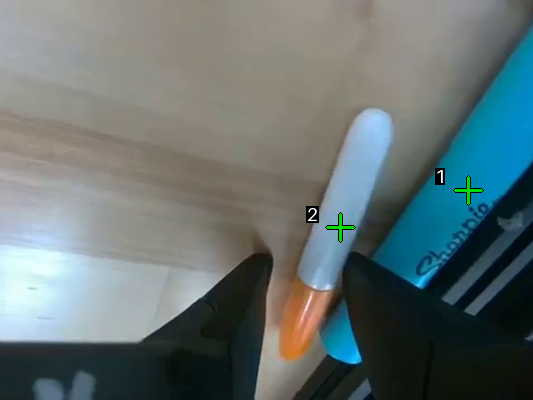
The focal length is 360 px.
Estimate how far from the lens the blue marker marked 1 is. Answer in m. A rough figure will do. 0.08 m.
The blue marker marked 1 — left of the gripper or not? No.
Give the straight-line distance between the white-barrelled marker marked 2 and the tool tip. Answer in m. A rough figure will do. 0.02 m.
